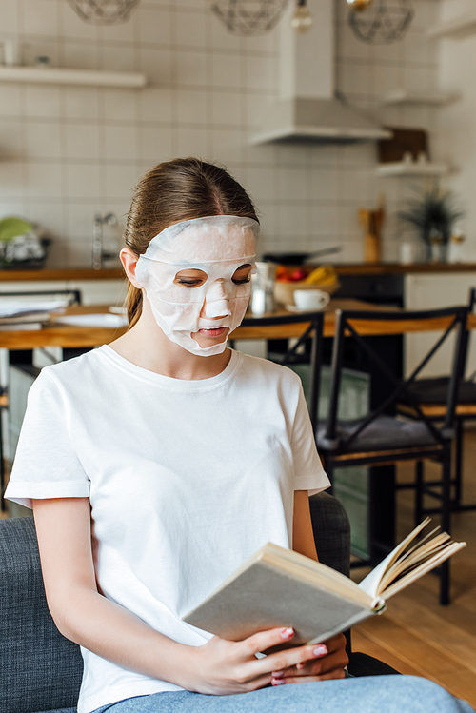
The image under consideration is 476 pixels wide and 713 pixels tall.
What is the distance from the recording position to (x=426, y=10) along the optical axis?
5.04 meters

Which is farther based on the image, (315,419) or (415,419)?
(415,419)

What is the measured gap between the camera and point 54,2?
13.8 ft

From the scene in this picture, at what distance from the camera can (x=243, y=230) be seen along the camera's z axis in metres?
1.02

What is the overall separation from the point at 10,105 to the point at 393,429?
3.17m

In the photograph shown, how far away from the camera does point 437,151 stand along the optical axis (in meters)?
5.21

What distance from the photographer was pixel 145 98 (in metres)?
4.48

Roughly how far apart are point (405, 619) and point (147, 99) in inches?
138

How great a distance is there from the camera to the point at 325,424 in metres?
2.25

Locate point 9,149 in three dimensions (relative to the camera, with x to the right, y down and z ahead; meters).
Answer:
(-1.35, -1.22, 4.23)

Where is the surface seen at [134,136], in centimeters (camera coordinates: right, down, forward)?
(-64, -137, 448)

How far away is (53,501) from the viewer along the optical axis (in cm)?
91

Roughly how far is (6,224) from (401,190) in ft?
8.87

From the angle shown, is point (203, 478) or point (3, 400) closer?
point (203, 478)

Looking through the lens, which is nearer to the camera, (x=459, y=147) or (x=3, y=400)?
(x=3, y=400)

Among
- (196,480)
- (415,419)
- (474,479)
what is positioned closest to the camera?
(196,480)

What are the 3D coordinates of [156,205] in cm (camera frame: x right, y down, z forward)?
(-11, -21, 100)

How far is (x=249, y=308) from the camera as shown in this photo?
261 centimetres

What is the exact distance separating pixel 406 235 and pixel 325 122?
3.63 feet

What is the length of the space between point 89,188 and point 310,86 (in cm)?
156

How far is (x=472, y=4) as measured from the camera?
4.75 m

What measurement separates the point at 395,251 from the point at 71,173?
229cm

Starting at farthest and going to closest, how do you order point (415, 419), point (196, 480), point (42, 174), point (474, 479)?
point (42, 174) > point (474, 479) > point (415, 419) > point (196, 480)
